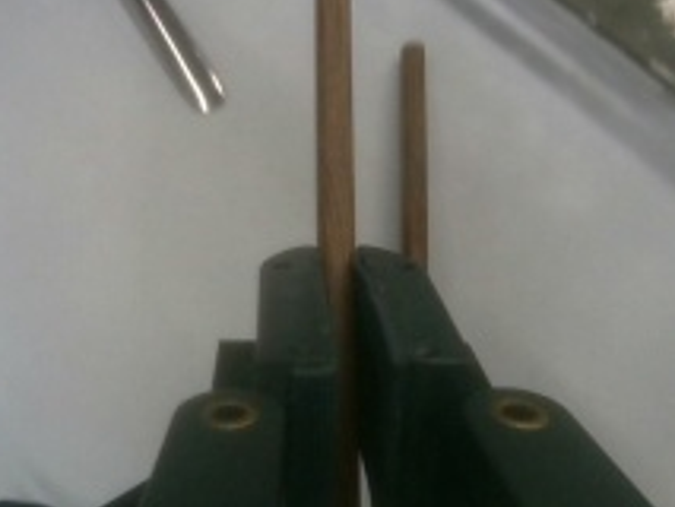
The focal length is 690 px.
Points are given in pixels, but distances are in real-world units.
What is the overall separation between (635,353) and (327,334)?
0.116m

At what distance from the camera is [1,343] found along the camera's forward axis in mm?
154

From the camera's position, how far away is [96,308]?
0.160 m

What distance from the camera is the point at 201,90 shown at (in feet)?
0.624

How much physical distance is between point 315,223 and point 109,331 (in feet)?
0.188

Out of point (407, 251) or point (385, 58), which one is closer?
point (407, 251)

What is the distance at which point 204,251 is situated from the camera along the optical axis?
169mm

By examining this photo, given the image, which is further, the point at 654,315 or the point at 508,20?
the point at 508,20

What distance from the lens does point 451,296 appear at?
172mm

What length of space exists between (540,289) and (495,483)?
0.119 meters

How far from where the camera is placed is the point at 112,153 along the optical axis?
179 millimetres

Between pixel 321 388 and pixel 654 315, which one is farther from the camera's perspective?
pixel 654 315

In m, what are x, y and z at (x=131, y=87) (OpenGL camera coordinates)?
(-0.058, 0.047, -0.189)

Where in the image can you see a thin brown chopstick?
(334,64)

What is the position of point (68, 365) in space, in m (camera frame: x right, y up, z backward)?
(-0.062, -0.026, -0.153)

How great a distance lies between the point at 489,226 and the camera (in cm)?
18.2

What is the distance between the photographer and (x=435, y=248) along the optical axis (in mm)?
177

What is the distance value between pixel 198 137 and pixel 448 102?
0.232 feet
